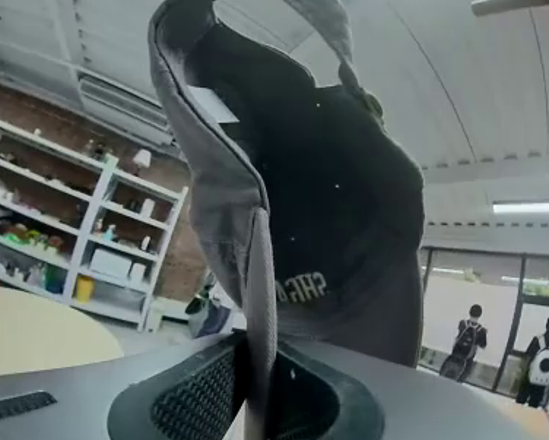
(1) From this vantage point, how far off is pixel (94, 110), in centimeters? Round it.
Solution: Roughly 250 cm.
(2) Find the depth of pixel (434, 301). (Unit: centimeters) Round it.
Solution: 330 cm or so.
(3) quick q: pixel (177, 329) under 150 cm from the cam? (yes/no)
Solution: No
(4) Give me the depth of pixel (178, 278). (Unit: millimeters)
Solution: 3247 mm.
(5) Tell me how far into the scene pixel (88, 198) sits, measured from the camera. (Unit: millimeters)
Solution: 2167 mm, roughly.
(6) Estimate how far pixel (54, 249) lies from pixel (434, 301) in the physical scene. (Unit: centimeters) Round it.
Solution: About 601 cm.
